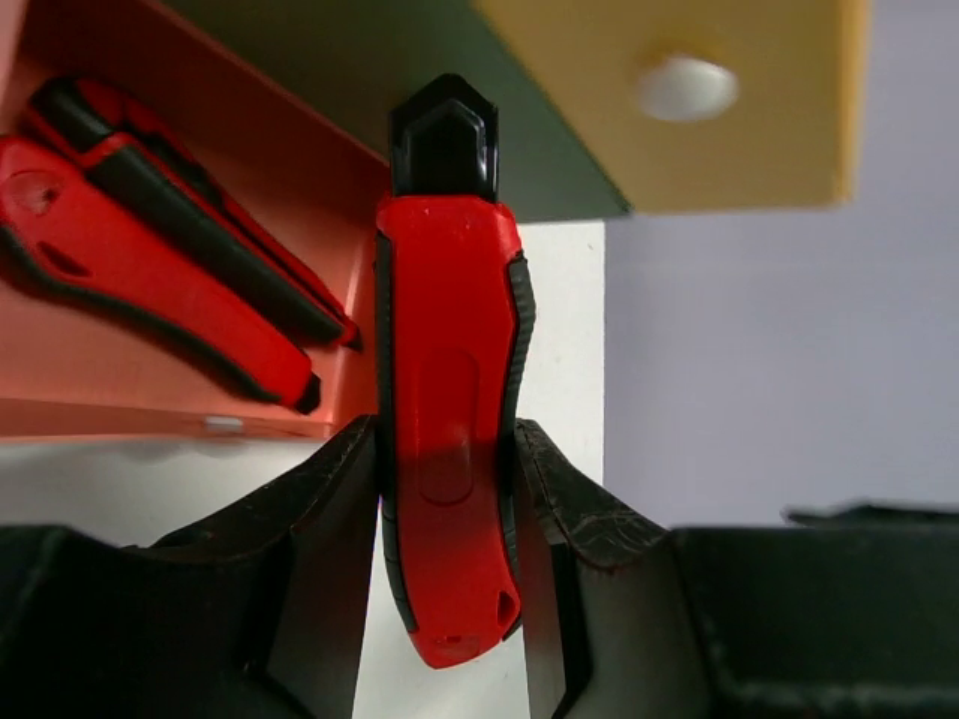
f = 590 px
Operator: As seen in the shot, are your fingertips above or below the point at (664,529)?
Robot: above
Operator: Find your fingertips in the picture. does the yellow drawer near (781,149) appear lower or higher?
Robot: higher
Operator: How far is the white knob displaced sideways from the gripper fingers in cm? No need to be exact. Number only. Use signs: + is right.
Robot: 6
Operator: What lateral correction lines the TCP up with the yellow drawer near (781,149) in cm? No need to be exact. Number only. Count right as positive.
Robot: 9
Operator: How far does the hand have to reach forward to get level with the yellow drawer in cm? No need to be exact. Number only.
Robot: 7
